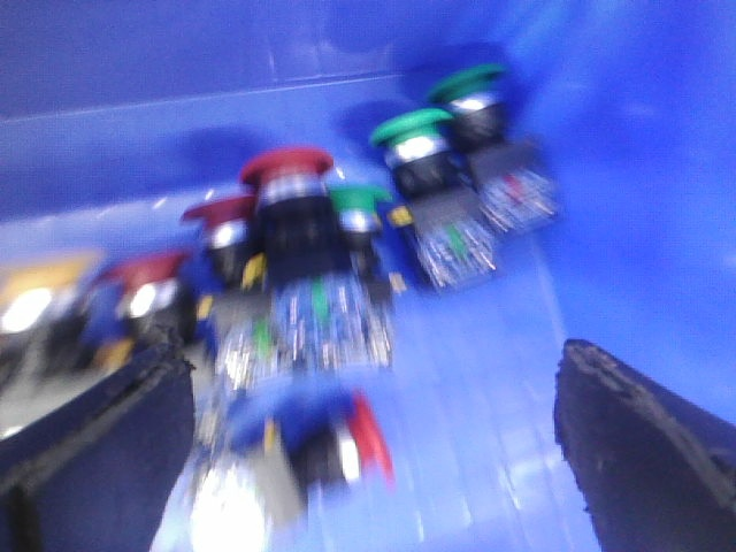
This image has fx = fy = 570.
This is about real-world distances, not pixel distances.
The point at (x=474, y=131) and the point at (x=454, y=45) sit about 4.2 cm from each other.
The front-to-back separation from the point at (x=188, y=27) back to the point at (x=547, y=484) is 6.7 cm.
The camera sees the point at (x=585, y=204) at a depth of 24.8 cm.
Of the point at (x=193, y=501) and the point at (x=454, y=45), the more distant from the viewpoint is the point at (x=454, y=45).
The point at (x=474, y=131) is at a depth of 25.2 cm.
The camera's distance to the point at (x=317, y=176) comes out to 21.8 cm.
